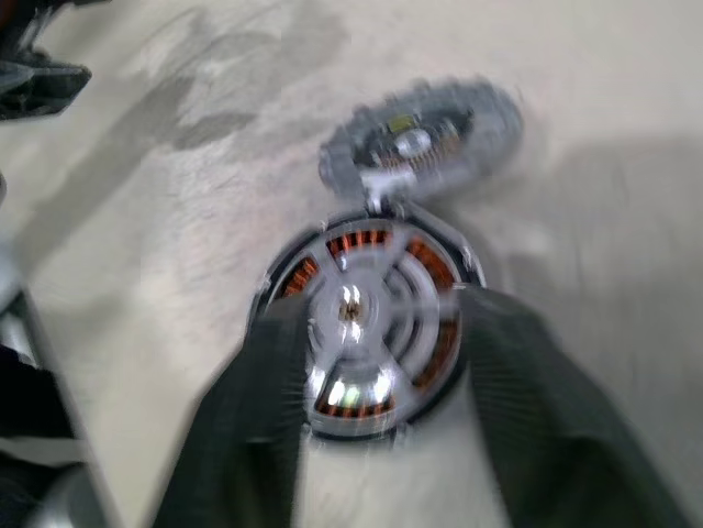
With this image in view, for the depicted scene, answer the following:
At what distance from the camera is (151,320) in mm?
254

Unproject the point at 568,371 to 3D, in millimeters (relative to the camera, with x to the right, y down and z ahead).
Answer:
(34, 16, 67)

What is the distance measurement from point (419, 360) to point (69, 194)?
1.125 ft

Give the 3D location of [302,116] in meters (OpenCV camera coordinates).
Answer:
(-0.029, -0.095, 0.275)

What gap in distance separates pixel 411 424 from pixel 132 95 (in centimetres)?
38.6

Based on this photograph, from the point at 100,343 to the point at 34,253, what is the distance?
0.140 m

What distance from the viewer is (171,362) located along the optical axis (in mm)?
233

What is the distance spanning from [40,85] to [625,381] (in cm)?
26.0

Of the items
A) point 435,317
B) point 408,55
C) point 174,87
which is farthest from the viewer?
point 174,87

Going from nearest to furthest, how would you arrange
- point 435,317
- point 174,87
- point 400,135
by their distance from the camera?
point 435,317 < point 400,135 < point 174,87

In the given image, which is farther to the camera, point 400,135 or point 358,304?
point 400,135

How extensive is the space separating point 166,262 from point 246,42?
0.644ft

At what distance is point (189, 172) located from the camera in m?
0.300

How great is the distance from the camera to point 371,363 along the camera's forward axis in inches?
6.27

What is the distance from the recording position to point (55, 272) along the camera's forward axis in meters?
0.321

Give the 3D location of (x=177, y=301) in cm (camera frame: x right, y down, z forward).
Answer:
(-9.9, 2.1, 25.1)

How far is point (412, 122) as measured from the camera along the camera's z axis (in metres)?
0.214

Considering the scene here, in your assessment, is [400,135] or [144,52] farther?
[144,52]

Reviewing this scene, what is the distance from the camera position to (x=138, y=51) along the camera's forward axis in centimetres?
42.7

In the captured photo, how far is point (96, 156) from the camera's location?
36.7cm

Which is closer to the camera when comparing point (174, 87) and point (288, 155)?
point (288, 155)

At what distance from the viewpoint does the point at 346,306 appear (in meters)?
0.171

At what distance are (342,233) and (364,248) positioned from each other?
0.47 inches
